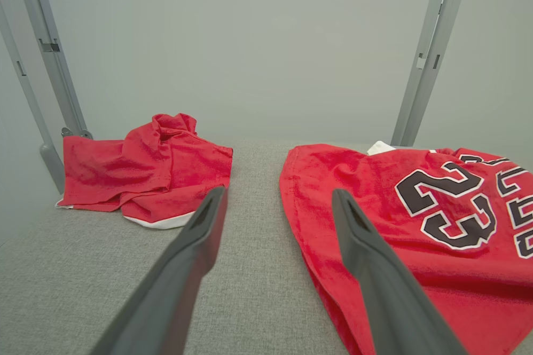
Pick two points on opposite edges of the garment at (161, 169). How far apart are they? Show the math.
True size ≈ 21.1 cm
Endpoints: (64, 159), (229, 177)
Apparent size = √((229 - 64)² + (177 - 159)²) = 166 px
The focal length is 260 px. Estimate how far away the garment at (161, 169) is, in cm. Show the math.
Depth = focal length × true size / apparent size = 260 × 21.1 / 166 = 33.0 cm
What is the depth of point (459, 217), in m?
0.25
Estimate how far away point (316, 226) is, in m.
0.27
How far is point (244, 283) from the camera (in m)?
0.22
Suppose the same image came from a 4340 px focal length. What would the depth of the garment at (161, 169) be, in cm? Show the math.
Depth = focal length × true size / apparent size = 4340 × 21.1 / 166 = 551.7 cm
